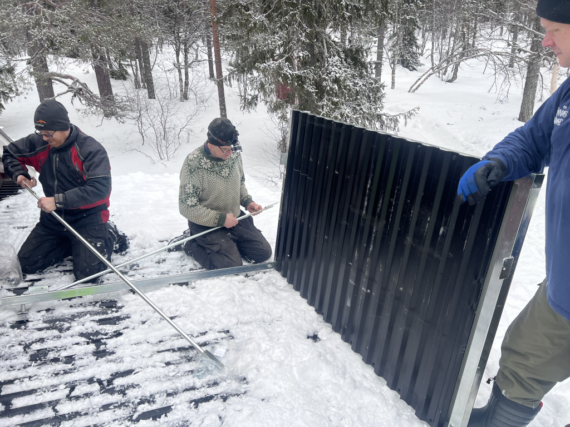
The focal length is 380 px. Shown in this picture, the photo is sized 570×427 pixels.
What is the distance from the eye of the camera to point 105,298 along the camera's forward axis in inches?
118

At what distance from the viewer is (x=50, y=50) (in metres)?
10.5

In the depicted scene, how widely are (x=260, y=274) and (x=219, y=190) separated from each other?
0.89 metres

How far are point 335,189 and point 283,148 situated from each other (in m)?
9.26

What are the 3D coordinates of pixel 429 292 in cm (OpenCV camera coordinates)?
(75, 41, 196)

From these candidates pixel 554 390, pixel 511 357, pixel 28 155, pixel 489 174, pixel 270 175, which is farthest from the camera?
pixel 270 175

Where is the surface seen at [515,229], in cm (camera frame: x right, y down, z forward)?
(95, 7, 155)

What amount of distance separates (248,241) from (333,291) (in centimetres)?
134

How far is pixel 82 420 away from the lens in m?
1.99

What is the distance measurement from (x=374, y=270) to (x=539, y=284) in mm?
842

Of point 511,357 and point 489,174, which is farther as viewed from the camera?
point 511,357

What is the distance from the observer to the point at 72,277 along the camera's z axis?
3.33 meters

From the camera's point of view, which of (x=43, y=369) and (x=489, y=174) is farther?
(x=43, y=369)

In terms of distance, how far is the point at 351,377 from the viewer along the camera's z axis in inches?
91.1

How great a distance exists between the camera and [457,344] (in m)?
1.82

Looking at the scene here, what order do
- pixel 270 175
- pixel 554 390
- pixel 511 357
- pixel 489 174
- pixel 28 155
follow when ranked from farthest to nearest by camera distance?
1. pixel 270 175
2. pixel 28 155
3. pixel 554 390
4. pixel 511 357
5. pixel 489 174

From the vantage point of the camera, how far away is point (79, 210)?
3.33 meters

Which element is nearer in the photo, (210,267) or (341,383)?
(341,383)

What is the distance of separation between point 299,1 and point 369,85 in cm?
231

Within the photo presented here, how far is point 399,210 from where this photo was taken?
2088 mm

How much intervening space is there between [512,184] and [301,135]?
1779 millimetres

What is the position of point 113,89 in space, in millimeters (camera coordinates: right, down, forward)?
(-9120, -6607, 20031)

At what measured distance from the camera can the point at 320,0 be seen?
289 inches
